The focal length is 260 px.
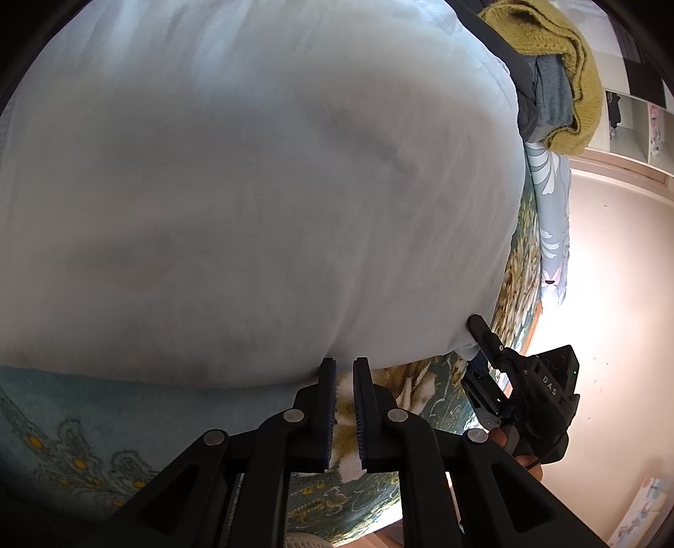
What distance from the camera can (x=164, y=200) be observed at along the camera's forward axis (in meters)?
0.065

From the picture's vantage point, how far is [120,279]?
6.1 cm

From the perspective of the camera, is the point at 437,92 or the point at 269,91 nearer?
the point at 269,91

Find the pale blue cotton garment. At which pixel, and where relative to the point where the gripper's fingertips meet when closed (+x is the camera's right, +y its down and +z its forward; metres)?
(253, 190), offset (-0.031, -0.072, -0.048)

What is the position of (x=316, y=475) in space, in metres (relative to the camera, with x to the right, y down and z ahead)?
(-0.018, 0.130, 0.155)

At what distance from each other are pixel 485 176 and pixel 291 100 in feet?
0.555

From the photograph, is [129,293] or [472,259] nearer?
[129,293]

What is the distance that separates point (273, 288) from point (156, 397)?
0.216 ft

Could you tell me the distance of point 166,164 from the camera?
61 millimetres

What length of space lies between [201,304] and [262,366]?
39mm

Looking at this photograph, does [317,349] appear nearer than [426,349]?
Yes

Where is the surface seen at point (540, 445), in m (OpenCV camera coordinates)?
(0.167, 0.125, 0.141)

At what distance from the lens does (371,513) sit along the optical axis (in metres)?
0.264

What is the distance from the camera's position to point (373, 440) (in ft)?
0.231

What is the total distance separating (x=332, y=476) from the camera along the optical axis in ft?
0.551

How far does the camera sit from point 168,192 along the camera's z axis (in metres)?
0.065

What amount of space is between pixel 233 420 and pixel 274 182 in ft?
0.338

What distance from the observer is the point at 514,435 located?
16.4cm
